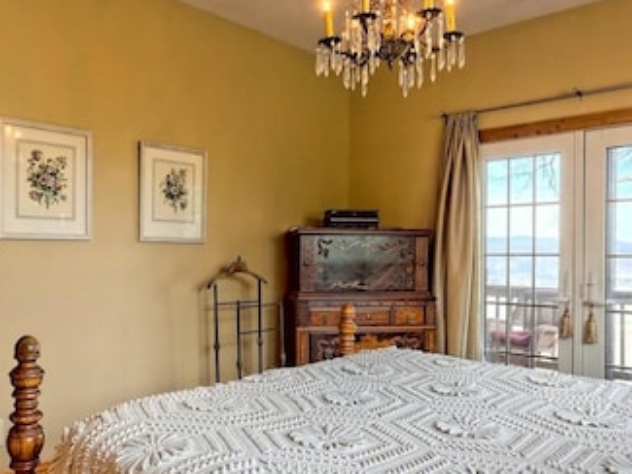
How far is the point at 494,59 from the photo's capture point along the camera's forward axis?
3.95m

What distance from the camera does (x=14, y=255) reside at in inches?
106

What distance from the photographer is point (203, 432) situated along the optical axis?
132cm

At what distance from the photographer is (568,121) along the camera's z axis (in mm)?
3652

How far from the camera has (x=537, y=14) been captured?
3743 millimetres

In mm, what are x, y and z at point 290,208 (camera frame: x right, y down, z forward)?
(-192, -191, 4187)

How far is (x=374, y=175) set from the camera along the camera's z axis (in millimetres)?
4492

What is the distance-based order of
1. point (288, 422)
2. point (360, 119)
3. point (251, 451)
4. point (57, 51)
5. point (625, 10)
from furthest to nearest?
point (360, 119) > point (625, 10) > point (57, 51) > point (288, 422) > point (251, 451)

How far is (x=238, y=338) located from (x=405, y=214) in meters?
1.53

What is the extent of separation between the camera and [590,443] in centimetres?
132

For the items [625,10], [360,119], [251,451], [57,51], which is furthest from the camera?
[360,119]

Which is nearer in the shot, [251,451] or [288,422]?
[251,451]

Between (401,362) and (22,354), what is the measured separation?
133cm

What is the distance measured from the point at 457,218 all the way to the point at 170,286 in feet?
6.33

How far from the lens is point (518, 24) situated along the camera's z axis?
3.85m

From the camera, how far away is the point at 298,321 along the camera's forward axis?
3697 mm

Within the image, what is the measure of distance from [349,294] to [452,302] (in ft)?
2.30

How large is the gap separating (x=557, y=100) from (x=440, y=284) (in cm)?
133

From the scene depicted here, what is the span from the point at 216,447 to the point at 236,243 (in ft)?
8.62

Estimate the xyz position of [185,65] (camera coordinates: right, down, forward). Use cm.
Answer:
(-79, -102, 351)

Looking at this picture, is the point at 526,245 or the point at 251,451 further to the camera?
the point at 526,245

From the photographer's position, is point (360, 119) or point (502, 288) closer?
point (502, 288)

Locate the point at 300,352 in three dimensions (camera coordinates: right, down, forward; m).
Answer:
(-0.11, 0.75, 3.68)
